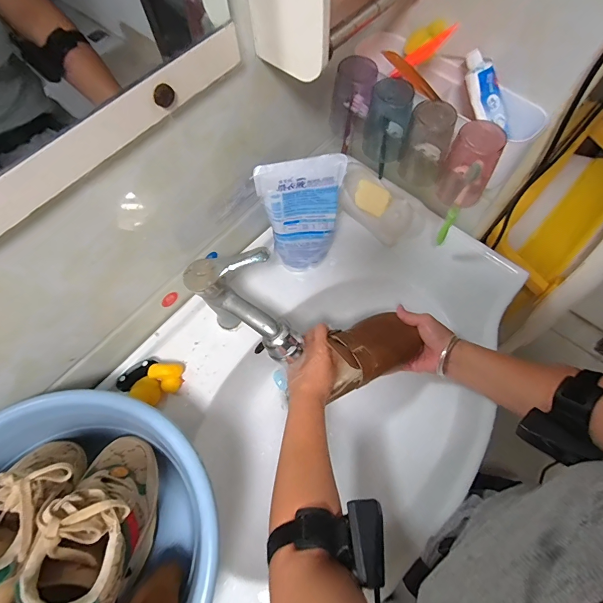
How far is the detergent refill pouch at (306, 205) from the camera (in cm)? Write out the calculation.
Edges: (300, 159), (300, 270)
Physical span ≈ 17.3 cm
Span in the image = 270 - 159 = 111 px
Focal length ≈ 370 px
Distance = focal length * physical span / span in the image = 370 * 17.3 / 111 = 57.7 cm
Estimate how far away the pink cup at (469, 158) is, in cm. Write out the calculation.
Edges: (487, 120), (450, 206)
Physical span ≈ 12.0 cm
Span in the image = sqrt((487 - 450)^2 + (206 - 120)^2) = 94 px
Distance = focal length * physical span / span in the image = 370 * 12.0 / 94 = 47.2 cm
